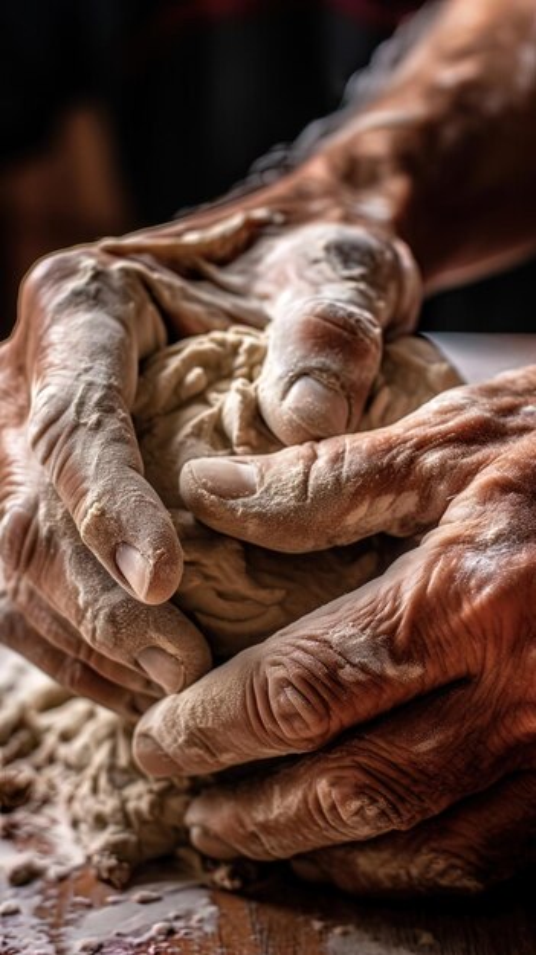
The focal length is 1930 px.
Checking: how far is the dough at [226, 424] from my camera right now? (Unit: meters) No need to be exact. From where the picture was taken, the dough at [226, 424] is about 0.53 m away.
